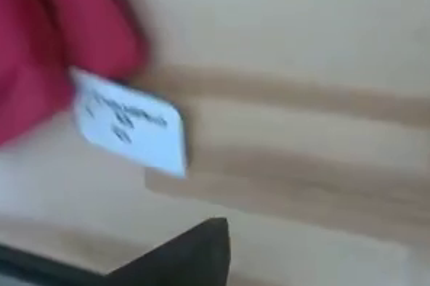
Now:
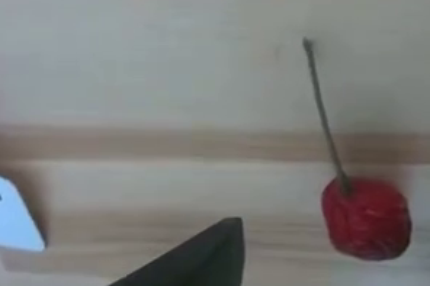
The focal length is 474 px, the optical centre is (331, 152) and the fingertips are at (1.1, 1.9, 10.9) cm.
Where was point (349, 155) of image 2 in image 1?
out of view
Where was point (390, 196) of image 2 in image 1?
out of view
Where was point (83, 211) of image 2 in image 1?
[227, 145]
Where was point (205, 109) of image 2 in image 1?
[350, 72]
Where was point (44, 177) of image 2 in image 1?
[204, 112]
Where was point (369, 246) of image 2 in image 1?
out of view
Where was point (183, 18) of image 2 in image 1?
out of view
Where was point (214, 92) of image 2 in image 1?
[360, 58]
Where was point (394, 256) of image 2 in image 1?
out of view
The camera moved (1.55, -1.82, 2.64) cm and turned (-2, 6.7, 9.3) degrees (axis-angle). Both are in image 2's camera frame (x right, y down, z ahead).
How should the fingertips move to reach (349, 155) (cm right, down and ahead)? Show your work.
Same point in image 1: out of view, so can't triangulate
Depth by eye ≈ 11.6 cm
Right of the camera = (x - centre x) · depth / focal length = (349 - 331) · 11.6 / 474 = 0.4 cm
Down from the camera = (y - centre y) · depth / focal length = (155 - 152) · 11.6 / 474 = 0.1 cm
From the fingertips = (right, down, depth) - fingertips = (0.4, 0.1, 11.6) - (1.1, 1.9, 10.9) = (-0.7, -1.8, 0.7) cm
Between the fingers? maybe
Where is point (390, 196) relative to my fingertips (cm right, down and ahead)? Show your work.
Same point in image 1: out of view, so can't triangulate
Depth by eye ≈ 10.6 cm
Right of the camera = (x - centre x) · depth / focal length = (390 - 331) · 10.6 / 474 = 1.3 cm
Down from the camera = (y - centre y) · depth / focal length = (196 - 152) · 10.6 / 474 = 1.0 cm
From the fingertips = (right, down, depth) - fingertips = (1.3, 1.0, 10.6) - (1.1, 1.9, 10.9) = (0.2, -0.9, -0.3) cm
Between the fingers? yes
